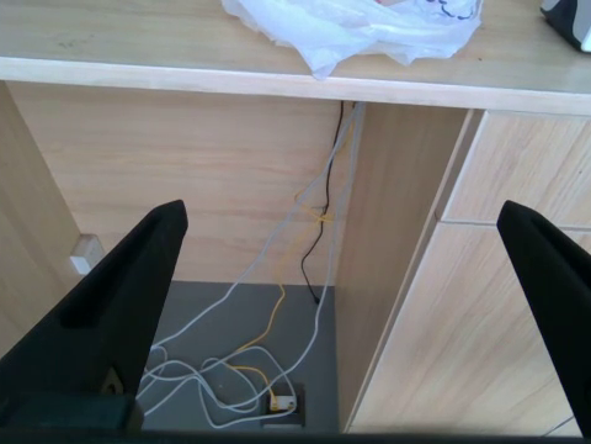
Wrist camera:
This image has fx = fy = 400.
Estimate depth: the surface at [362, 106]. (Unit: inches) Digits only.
33.6
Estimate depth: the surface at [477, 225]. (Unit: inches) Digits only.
17.2
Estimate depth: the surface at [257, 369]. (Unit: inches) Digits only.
46.0
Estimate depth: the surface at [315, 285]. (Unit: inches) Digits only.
52.9
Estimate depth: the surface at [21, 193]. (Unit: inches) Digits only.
38.1
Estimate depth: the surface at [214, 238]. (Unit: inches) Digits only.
47.8
